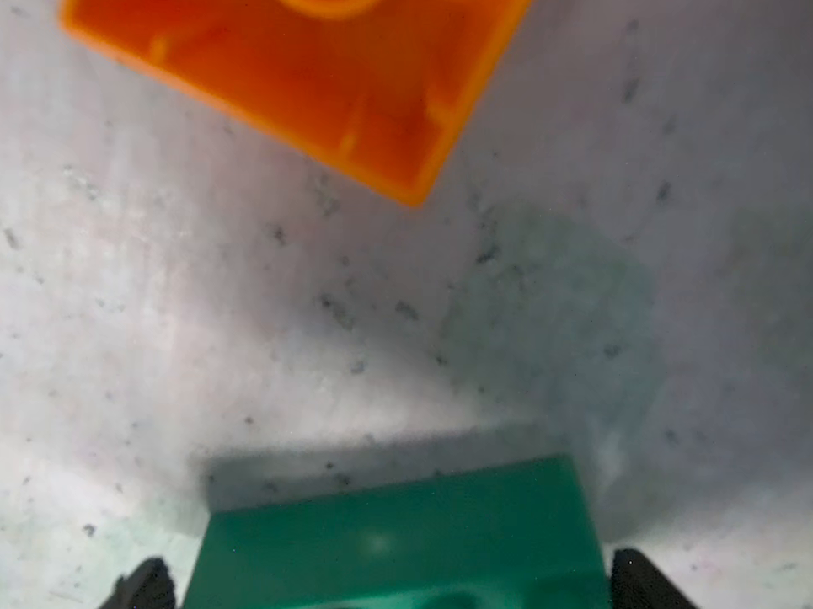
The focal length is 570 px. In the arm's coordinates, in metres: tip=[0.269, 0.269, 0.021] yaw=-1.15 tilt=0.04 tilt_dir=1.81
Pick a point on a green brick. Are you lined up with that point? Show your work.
Green brick: at (422, 599)
Where the gripper would land: (380, 577)
Offset right in the image ≈ 0.006 m
Offset up in the image ≈ 0.014 m (as if seen from straight overhead; perspective puts the point's pixel below the landing spot)
Image right, in the arm's axes = (cos(yaw), sin(yaw)) = (cos(-1.15), sin(-1.15)) = (0.408, -0.913)
Image up, in the arm's axes = (-sin(yaw), cos(yaw)) = (0.913, 0.408)
Move = offset right × image right + offset up × image up = 0.006 × (0.408, -0.913) + 0.014 × (0.913, 0.408) = (0.015, 0.000) m
Target = tip + move = (0.269, 0.269) + (0.015, 0.000) = (0.284, 0.269) m
Length of the move = √(0.015² + 0.000²) = 0.015 m
Lined up (within 0.02 m)? 0.015 < 0.02, so yes
